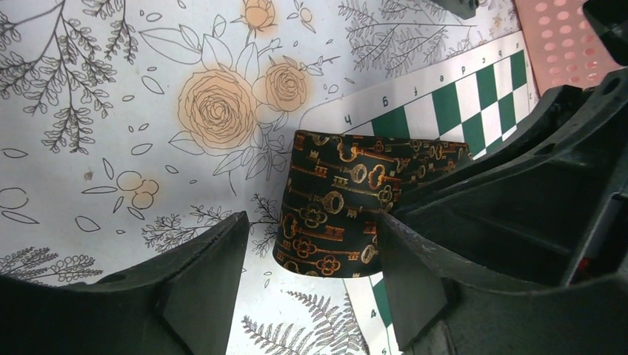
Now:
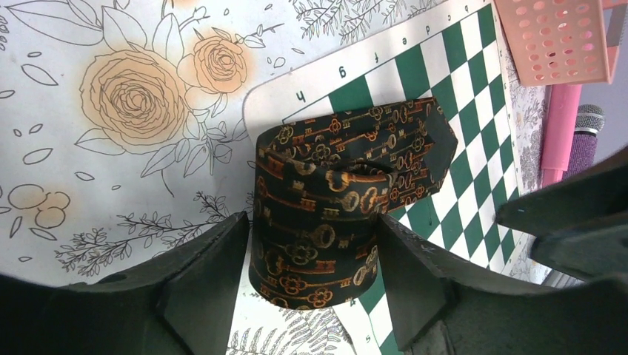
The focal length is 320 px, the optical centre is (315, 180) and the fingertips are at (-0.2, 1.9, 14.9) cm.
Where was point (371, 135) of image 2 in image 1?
[404, 161]
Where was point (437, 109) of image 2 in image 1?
[468, 154]
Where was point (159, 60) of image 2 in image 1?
[239, 79]
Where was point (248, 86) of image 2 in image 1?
[305, 107]
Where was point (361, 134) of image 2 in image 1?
[396, 158]
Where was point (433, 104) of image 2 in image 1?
[465, 149]
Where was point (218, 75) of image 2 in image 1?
[282, 96]
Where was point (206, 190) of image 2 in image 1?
[262, 193]
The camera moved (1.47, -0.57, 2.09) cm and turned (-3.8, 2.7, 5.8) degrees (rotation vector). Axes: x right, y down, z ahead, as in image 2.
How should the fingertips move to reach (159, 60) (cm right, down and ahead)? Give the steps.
In image 1: (239, 79)
Lens distortion: small
Without the rotation = (239, 79) rotated by (3.8, -2.7, -5.8) degrees = (210, 63)
Shift in x = 210 - 159 = 51 px
Pixels from centre = 210 - 315 = -105 px
Depth = (focal length × move right - pixels from centre × move ahead) / shift = (320 × 1.47 - (-105) × 2.09) / 51 = (470.4 - (-219.45)) / 51 = 689.85 / 51 = 13.5 cm
Right of the camera ≈ -6.7 cm
Down from the camera ≈ -5.2 cm
Offset = (right, down, depth) - fingertips = (-6.7, -5.2, 13.5) - (-0.2, 1.9, 14.9) = (-6.5, -7.1, -1.4) cm
Between the fingers? no
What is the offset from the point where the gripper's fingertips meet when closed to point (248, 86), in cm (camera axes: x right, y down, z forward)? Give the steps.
In image 1: (305, 107)
Lens distortion: small
Without the rotation = (305, 107) rotated by (3.8, -2.7, -5.8) degrees = (281, 86)
Shift in x = 281 - 248 = 33 px
Pixels from centre = 281 - 315 = -34 px
Depth = (focal length × move right - pixels from centre × move ahead) / shift = (320 × 1.47 - (-34) × 2.09) / 33 = (470.4 - (-71.06)) / 33 = 541.46 / 33 = 16.4 cm
Right of the camera = (x - centre x) × depth / focal length = (248 - 315) × 16.4 / 320 = -3.4 cm
Down from the camera = (y - centre y) × depth / focal length = (86 - 180) × 16.4 / 320 = -4.8 cm
Offset = (right, down, depth) - fingertips = (-3.4, -4.8, 16.4) - (-0.2, 1.9, 14.9) = (-3.2, -6.7, 1.5) cm
Between the fingers? no
